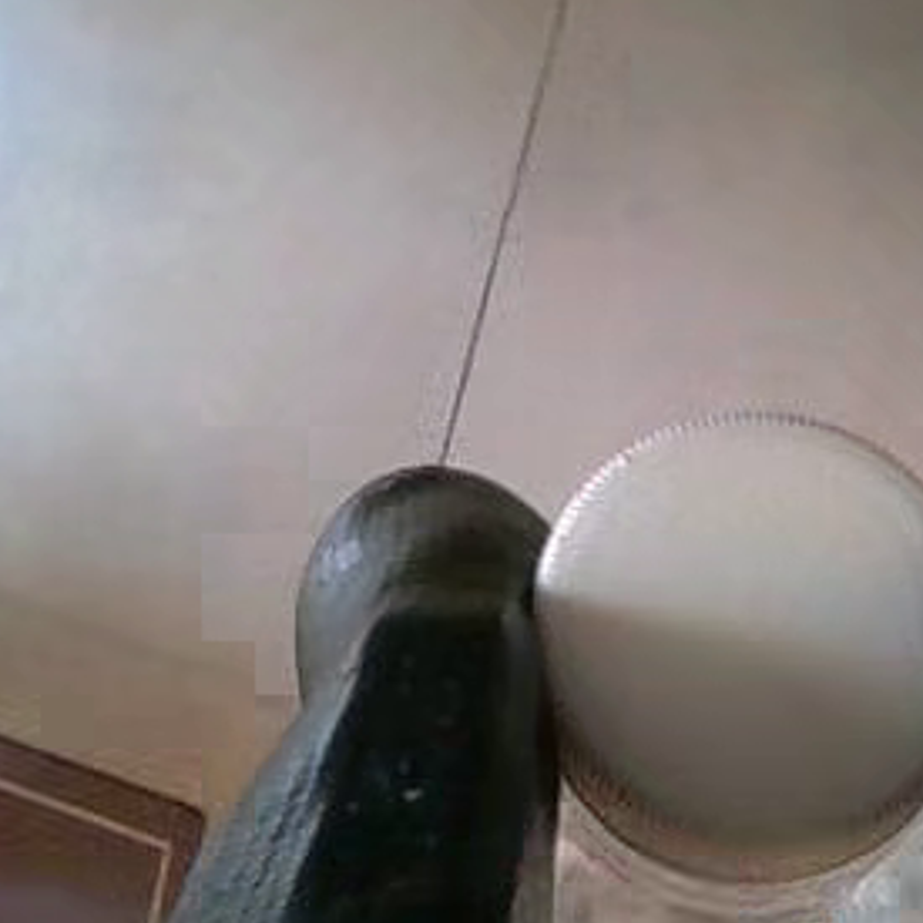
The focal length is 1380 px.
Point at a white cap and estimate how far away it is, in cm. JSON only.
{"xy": [753, 595], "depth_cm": 8.4}
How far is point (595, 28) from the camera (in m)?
0.621
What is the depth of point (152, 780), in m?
0.770
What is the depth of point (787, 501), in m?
0.086
